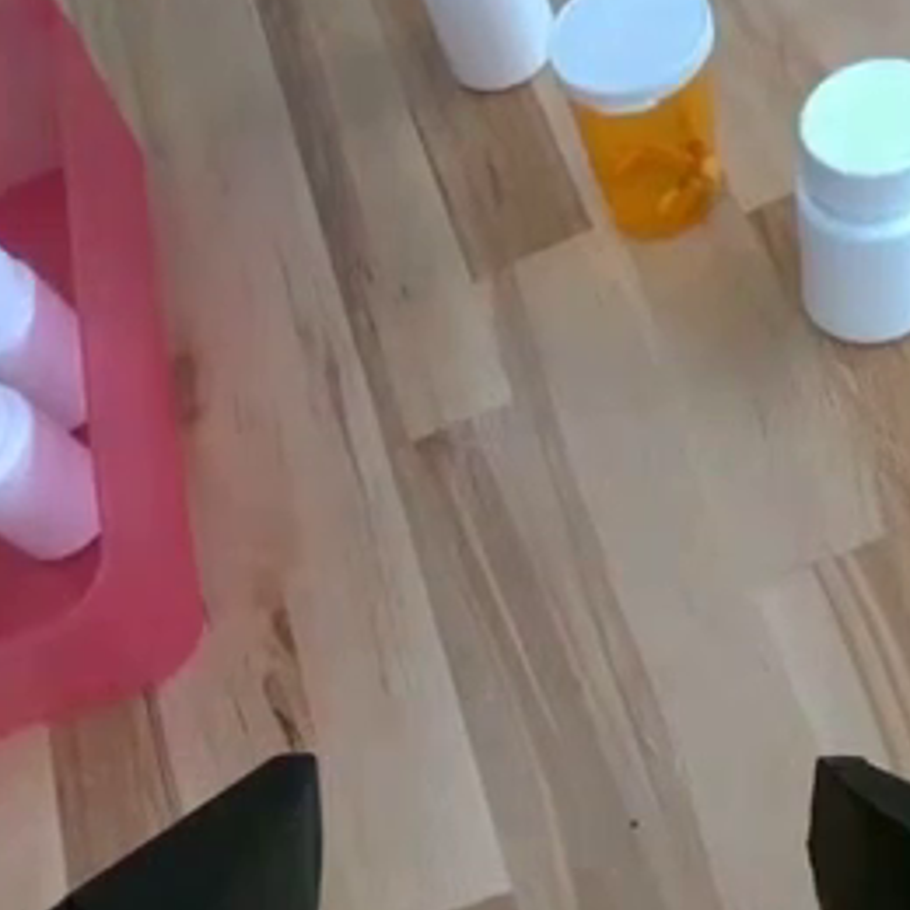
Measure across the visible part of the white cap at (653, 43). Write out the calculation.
Real size ≈ 4.4 cm
Edges: (551, 43), (712, 43)
Size in the image = 712 - 551 = 161 px
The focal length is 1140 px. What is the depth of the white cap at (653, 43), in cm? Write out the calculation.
Depth = focal length × real size / size in the image = 1140 × 4.4 / 161 = 31.2 cm
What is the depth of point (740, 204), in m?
0.358
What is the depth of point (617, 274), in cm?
36.2
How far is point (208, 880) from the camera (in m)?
0.078
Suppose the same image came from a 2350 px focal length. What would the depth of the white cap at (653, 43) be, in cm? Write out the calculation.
Depth = focal length × real size / size in the image = 2350 × 4.4 / 161 = 64.2 cm
